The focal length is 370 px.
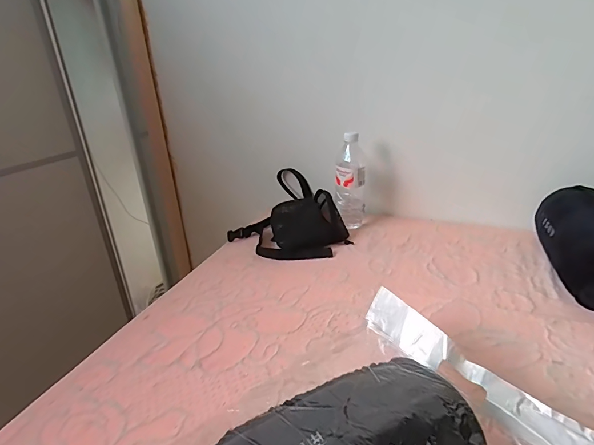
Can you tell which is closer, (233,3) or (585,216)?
(585,216)

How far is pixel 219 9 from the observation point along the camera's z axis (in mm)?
1121

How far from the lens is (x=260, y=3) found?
3.683ft

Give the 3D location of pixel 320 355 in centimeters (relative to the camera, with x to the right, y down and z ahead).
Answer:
(3.3, 18.9, 53.0)

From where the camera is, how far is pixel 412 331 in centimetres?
46.0

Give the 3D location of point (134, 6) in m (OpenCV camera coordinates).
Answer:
(-0.424, -0.563, 0.970)

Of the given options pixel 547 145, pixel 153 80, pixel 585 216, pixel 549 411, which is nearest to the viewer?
pixel 549 411

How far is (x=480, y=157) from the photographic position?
1.014 metres

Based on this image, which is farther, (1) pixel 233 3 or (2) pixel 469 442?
(1) pixel 233 3

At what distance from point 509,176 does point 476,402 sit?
77.5 centimetres

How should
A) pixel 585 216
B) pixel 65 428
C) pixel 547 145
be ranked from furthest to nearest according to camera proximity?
pixel 547 145 > pixel 585 216 > pixel 65 428

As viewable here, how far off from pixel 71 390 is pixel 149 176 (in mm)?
909

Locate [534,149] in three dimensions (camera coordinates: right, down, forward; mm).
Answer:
(603, -184, 951)

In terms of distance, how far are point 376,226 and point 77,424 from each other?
679mm

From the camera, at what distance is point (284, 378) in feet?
1.633

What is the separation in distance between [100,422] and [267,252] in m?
0.419

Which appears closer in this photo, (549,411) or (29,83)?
(549,411)

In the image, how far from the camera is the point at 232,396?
18.67 inches

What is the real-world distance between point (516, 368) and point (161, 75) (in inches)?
41.60

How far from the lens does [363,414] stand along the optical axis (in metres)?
0.319

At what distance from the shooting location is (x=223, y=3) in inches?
44.03

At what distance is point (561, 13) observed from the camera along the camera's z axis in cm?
84.0

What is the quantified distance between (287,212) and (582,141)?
719mm
